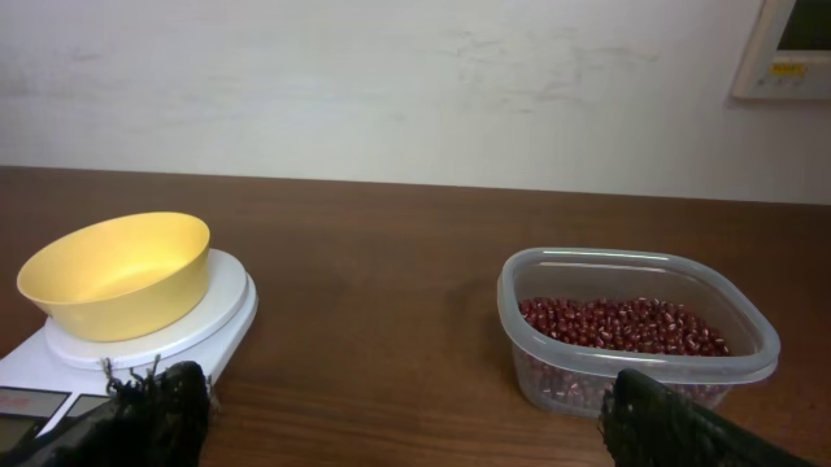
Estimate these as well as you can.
[INFO] Euclidean distance to the bowl at 113,279 from fingertips (centimeters): 34.6
[INFO] forward end effector travel left to the scale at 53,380 (centimeters): 13.9
[INFO] the scale offset left or right of the jaws (centimeters; count left as positive): 24.0
[INFO] gripper approach offset of the container at 566,371 (centimeters): 12.2
